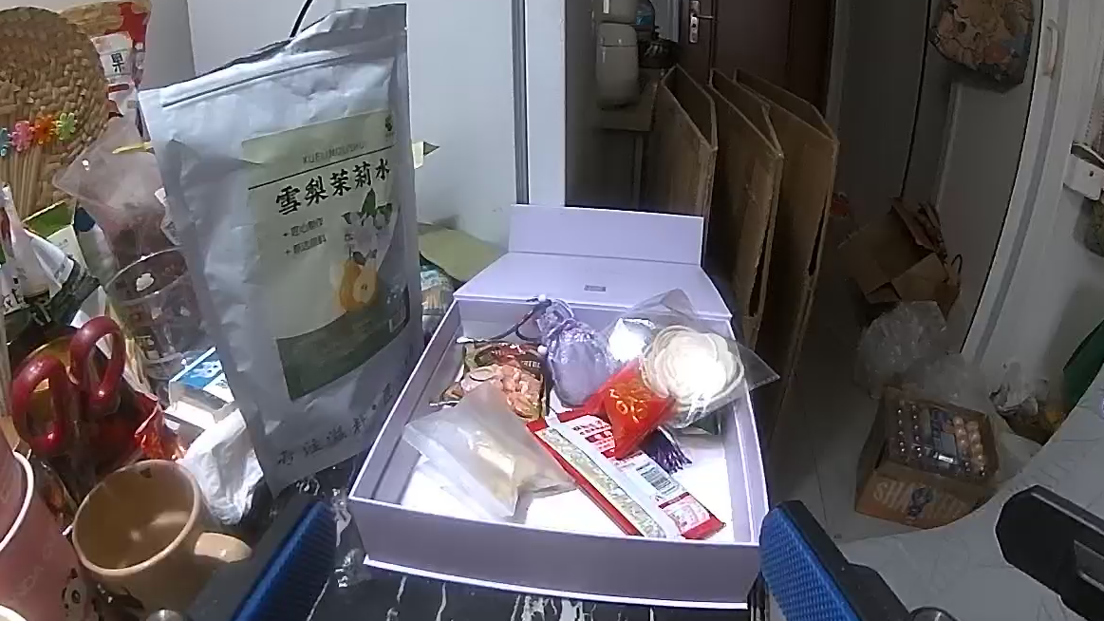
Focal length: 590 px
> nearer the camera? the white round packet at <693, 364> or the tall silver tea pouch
tall silver tea pouch
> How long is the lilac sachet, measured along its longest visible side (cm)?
7
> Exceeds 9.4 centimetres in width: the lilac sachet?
No
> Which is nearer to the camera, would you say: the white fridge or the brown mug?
brown mug
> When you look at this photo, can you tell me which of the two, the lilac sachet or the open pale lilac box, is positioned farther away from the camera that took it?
lilac sachet
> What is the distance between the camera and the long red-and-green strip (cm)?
35
